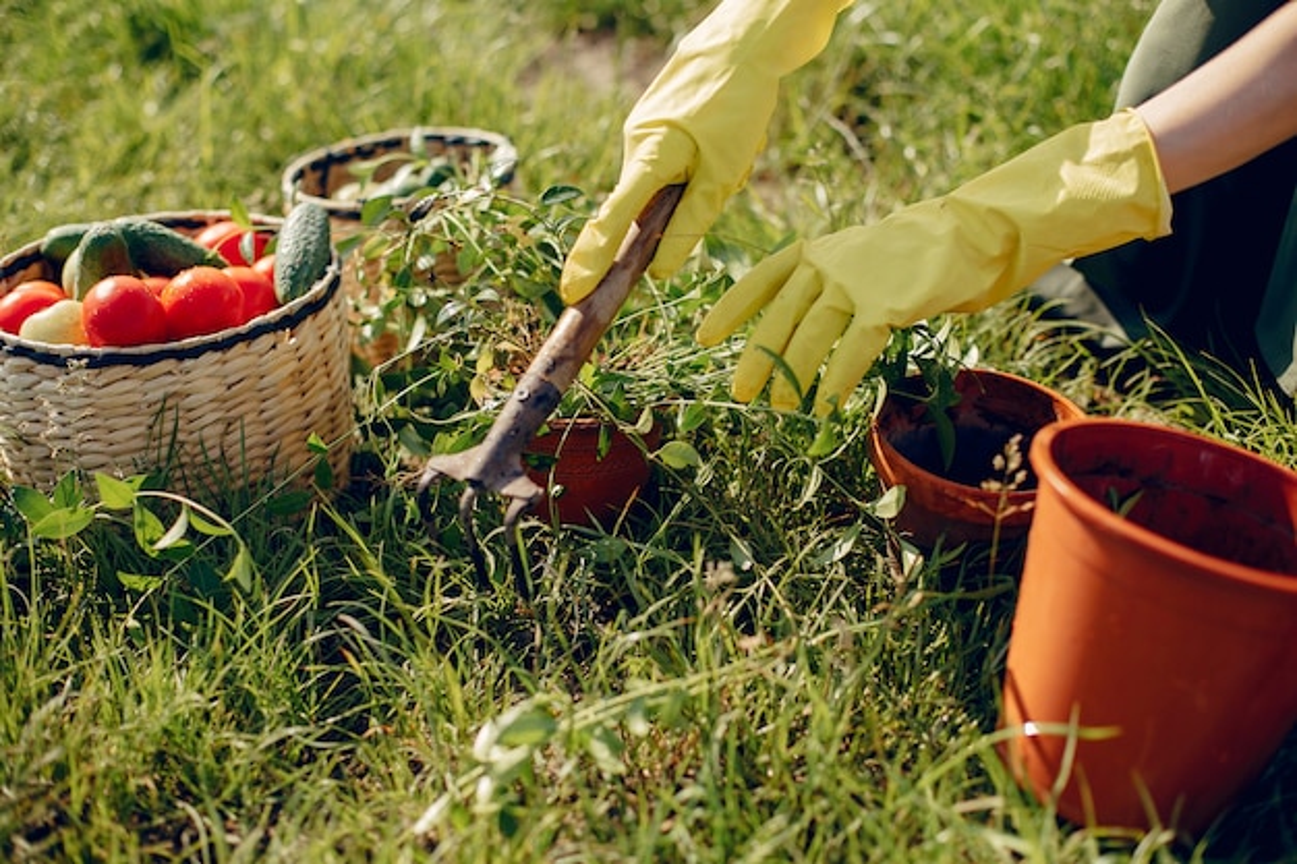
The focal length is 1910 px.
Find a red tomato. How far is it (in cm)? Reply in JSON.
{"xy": [123, 313], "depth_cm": 115.3}
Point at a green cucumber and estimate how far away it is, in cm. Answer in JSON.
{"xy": [164, 247], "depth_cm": 124.5}
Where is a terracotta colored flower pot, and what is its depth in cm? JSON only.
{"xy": [972, 456], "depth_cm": 115.9}
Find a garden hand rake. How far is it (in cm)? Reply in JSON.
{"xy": [548, 392], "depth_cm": 106.3}
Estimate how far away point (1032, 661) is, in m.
0.977
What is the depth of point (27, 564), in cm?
116.2
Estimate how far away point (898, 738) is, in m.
1.037
